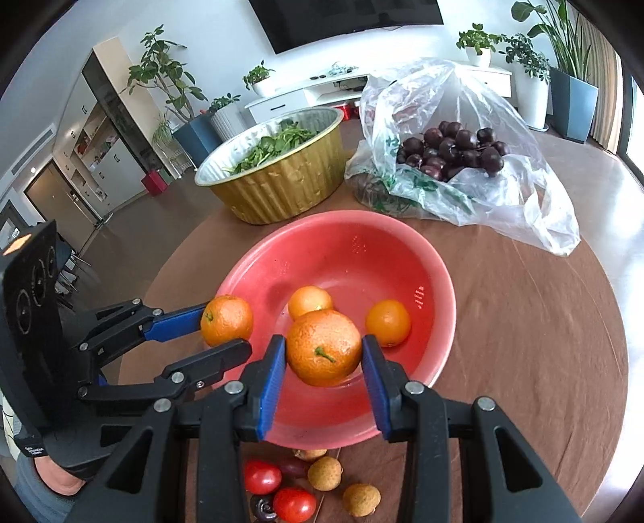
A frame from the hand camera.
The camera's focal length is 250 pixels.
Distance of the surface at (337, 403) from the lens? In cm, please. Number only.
16.8
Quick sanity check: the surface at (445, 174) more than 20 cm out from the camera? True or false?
true
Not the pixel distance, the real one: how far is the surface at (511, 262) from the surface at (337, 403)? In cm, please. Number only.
21.3
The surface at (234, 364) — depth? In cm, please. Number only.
13.3
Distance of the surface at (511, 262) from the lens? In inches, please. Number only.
7.7
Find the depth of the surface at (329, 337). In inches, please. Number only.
4.3
